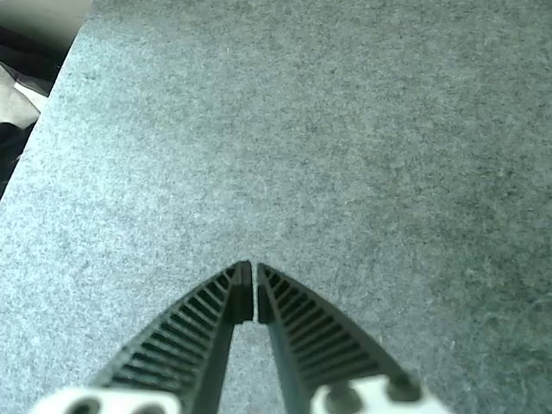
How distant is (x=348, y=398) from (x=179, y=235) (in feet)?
1.031

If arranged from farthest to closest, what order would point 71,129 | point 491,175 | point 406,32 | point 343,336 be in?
point 71,129 → point 406,32 → point 491,175 → point 343,336

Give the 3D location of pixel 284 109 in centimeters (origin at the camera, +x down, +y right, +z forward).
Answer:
(-9.8, 1.0, 38.9)

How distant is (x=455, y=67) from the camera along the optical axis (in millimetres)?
365

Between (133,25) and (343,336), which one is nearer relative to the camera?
(343,336)

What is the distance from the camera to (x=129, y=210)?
38.9 cm

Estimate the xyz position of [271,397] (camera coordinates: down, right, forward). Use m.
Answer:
(0.152, -0.003, 0.314)

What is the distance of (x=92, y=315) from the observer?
0.365 meters

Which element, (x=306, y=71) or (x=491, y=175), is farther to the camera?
(x=306, y=71)

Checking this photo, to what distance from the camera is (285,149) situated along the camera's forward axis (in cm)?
37.6

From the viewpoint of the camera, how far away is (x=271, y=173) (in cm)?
37.1

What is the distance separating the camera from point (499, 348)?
0.961 feet

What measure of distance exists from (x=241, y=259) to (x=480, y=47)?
298mm

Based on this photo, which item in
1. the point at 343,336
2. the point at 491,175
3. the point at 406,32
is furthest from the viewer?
the point at 406,32

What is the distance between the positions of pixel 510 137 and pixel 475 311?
0.153 metres

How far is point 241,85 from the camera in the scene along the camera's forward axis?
0.406 metres

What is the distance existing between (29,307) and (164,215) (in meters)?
0.158

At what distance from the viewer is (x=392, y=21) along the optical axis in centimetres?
39.3

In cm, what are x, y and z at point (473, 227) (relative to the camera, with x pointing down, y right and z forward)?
(1.6, 16.3, 32.1)

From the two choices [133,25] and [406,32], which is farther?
[133,25]

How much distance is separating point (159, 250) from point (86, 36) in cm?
28.9

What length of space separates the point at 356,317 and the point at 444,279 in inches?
3.03

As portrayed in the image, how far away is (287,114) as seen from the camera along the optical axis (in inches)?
15.21
